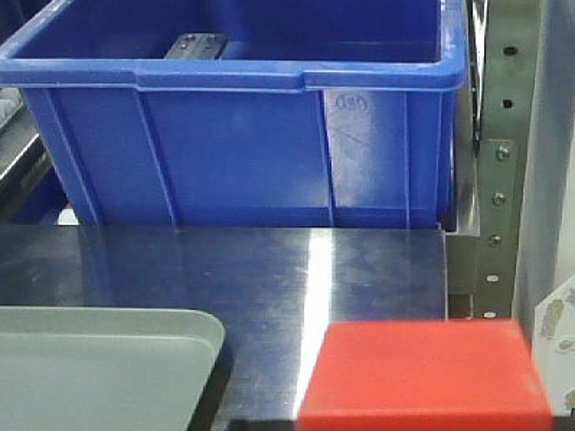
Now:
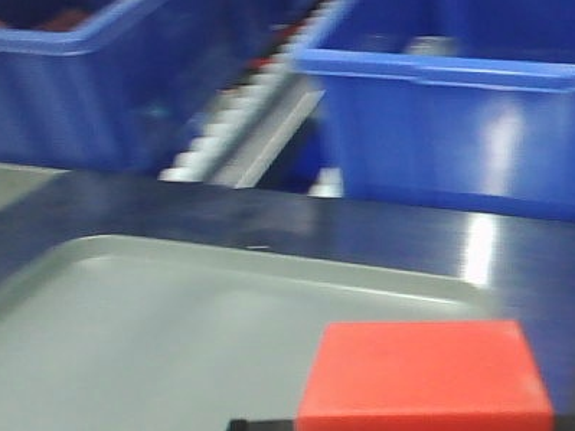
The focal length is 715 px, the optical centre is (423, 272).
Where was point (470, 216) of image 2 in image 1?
[226, 232]
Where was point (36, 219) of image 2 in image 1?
out of view
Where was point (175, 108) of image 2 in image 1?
out of view
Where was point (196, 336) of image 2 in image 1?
out of view
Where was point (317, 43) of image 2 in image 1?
[19, 51]
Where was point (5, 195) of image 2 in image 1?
out of view
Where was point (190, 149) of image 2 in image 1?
out of view
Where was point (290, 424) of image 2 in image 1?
on the gripper
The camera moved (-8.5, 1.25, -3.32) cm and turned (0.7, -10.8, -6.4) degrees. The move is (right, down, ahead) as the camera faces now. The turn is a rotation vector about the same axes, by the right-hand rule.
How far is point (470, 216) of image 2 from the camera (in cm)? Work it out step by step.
Match in image 1: (226, 232)
Lens distortion: small
With the camera's turn undone = (226, 232) rotated by (-0.7, 10.8, 6.4) degrees = (370, 228)
Parallax in x = 370 - 470 = -100 px
Pixels from centre = 370 - 423 = -53 px
Depth = (focal length * move right - pixels from centre * move ahead) / parallax = (715 * (-8.5) - (-53) * (-3.32)) / (-100) = (-6077.5 - 175.96) / (-100) = -6253.46 / (-100) = 62.5 cm
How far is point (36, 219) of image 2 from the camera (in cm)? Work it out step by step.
Match in image 1: out of view, so can't triangulate
Depth by eye ~ 64.2 cm
